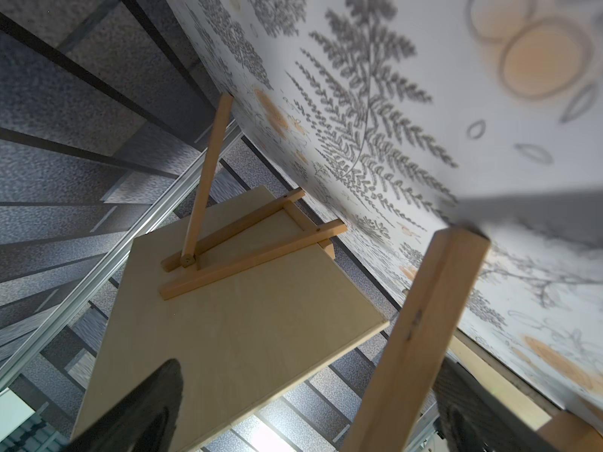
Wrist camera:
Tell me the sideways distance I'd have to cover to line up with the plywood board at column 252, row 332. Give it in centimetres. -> Estimate: 5.8 centimetres to the left.
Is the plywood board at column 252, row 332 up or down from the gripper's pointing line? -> Move down.
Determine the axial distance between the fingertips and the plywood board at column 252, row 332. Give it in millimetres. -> Something like 134 millimetres.
